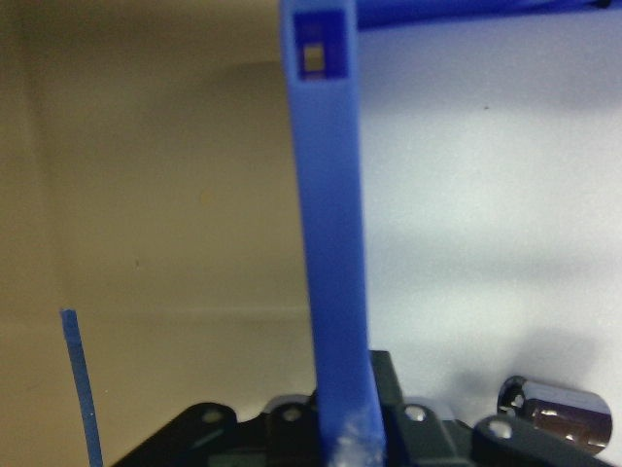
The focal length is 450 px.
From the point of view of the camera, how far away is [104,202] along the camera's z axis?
26.1cm

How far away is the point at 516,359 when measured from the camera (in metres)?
0.28

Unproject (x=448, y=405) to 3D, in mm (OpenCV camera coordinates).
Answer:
(35, 44, 117)

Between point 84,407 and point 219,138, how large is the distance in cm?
20.6

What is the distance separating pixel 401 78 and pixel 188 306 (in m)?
0.18

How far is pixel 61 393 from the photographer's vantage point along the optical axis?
0.986 ft

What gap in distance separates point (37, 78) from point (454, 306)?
0.878 feet

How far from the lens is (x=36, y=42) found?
0.772 feet

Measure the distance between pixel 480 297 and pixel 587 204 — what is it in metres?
0.08

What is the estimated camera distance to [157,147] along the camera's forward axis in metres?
0.25

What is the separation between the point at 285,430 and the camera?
10.8 centimetres

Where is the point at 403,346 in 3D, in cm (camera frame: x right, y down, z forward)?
(5.5, 7.0, 27.8)

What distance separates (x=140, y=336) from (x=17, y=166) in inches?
4.82

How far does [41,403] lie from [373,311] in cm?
23.3

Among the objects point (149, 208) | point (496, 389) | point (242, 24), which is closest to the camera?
point (242, 24)

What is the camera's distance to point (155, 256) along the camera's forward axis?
10.66 inches

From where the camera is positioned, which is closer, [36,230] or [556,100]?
[556,100]

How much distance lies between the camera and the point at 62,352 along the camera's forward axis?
0.956 feet

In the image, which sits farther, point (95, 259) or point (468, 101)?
point (95, 259)

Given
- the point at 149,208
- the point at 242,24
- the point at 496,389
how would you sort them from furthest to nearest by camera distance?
the point at 496,389
the point at 149,208
the point at 242,24

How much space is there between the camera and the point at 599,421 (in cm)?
25.8

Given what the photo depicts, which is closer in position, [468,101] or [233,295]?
[468,101]

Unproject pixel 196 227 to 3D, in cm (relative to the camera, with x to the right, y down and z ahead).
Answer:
(-7.0, -0.4, 26.5)
